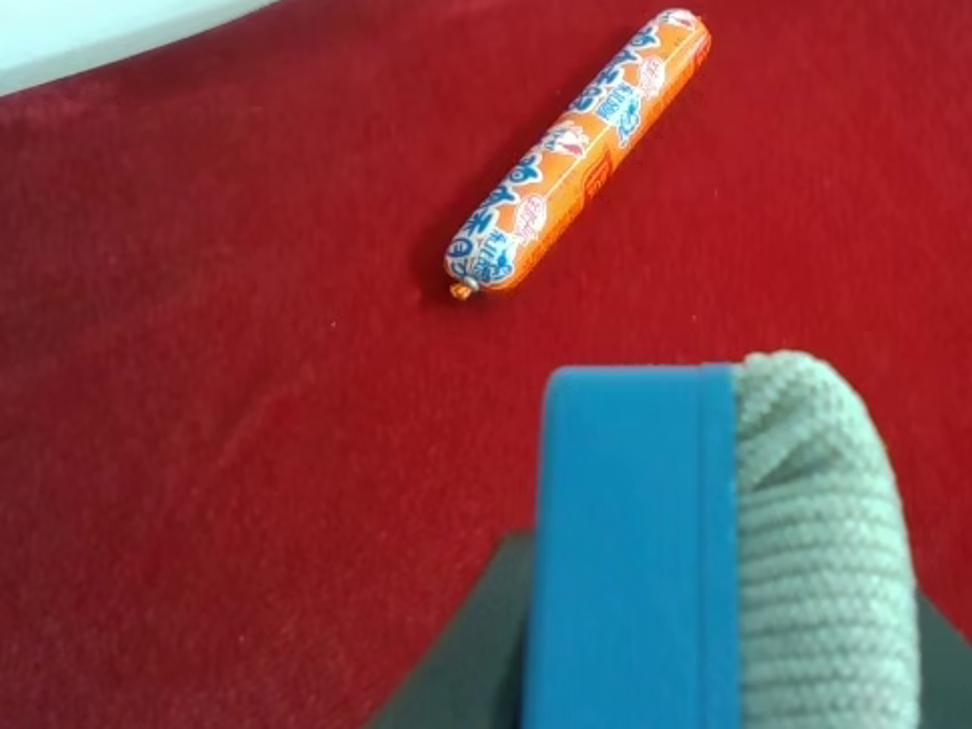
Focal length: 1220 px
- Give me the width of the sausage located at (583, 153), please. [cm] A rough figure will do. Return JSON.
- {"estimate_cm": 3}
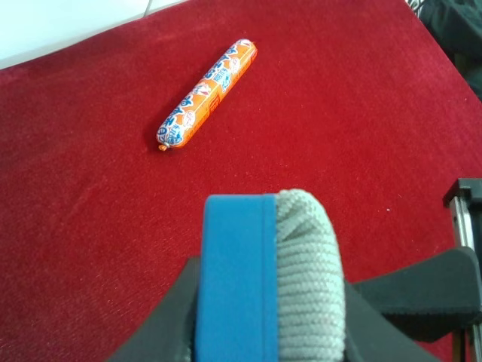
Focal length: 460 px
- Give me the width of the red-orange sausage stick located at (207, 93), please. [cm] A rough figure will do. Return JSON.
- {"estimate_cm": 3}
